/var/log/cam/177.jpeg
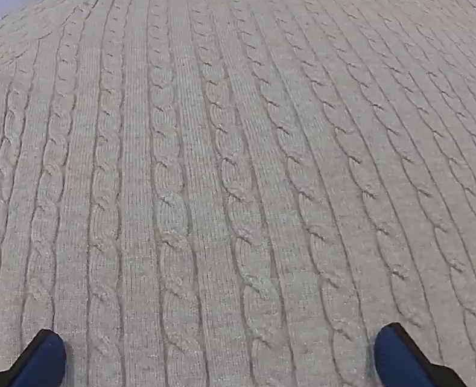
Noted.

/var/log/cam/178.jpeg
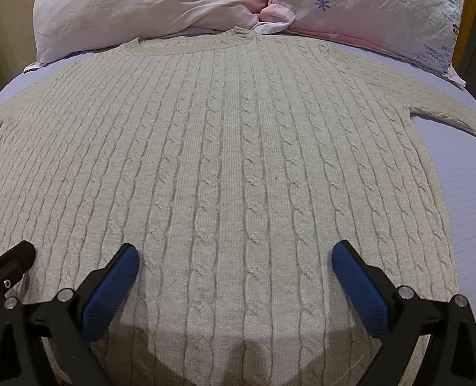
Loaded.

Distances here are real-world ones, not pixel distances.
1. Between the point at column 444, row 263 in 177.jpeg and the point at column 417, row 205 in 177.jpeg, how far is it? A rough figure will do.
0.03 metres
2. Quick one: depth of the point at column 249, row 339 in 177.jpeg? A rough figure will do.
0.10 metres
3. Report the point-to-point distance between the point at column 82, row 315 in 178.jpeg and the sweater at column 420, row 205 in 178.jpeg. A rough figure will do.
0.23 metres
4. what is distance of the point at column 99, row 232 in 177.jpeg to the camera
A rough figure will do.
0.12 metres
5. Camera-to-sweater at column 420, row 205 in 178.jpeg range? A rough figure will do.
0.15 metres
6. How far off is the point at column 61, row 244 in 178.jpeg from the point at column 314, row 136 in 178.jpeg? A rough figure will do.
0.22 metres
